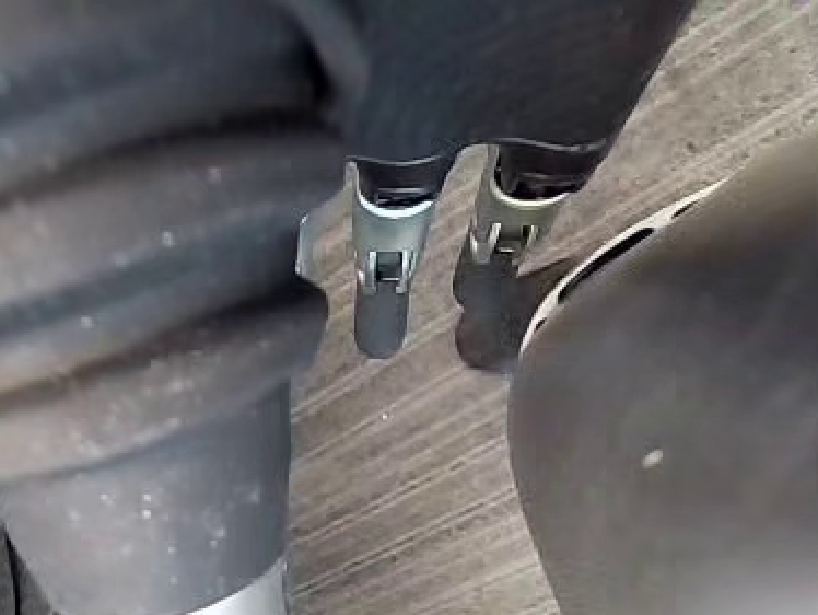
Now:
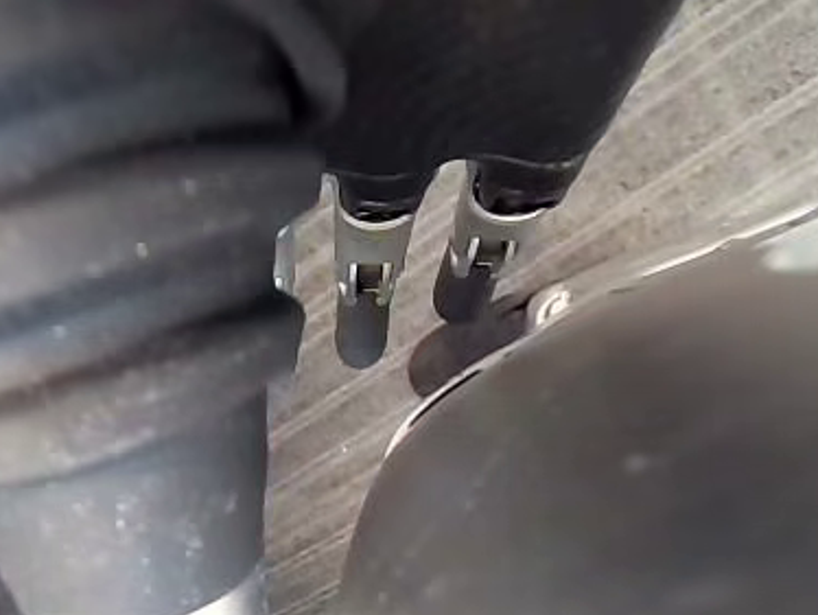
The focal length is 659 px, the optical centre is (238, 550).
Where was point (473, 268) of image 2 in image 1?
moved
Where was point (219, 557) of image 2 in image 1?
moved
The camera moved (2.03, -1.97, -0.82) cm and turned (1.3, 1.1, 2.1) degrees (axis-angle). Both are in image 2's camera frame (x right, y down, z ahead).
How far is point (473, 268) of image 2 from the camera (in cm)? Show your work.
In image 1: it moved, so can't triangulate
Depth ≈ 18.3 cm
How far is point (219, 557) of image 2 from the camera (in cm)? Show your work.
In image 1: it moved, so can't triangulate
Depth ≈ 5.4 cm
